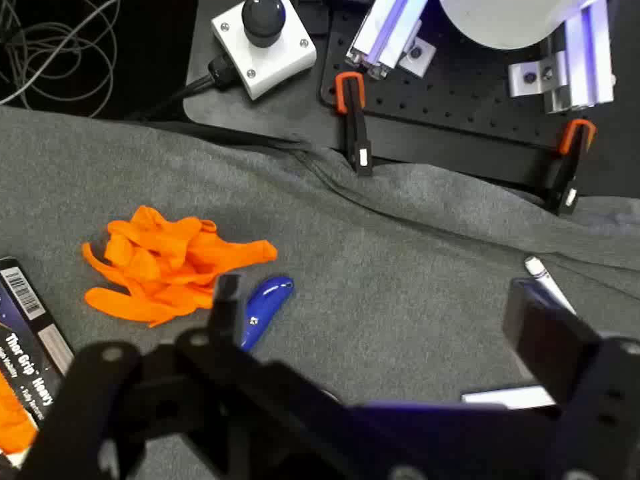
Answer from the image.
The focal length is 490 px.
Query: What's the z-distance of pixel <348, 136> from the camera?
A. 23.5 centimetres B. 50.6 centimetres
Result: B. 50.6 centimetres
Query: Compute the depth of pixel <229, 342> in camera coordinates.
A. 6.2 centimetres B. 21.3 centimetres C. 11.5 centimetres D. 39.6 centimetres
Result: C. 11.5 centimetres
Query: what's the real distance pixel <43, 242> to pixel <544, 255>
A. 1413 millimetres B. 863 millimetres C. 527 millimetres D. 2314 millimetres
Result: C. 527 millimetres
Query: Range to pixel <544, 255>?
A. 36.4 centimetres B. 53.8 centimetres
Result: B. 53.8 centimetres
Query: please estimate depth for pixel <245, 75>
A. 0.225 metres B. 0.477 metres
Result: B. 0.477 metres
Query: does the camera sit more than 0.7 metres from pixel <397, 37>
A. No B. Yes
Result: A. No
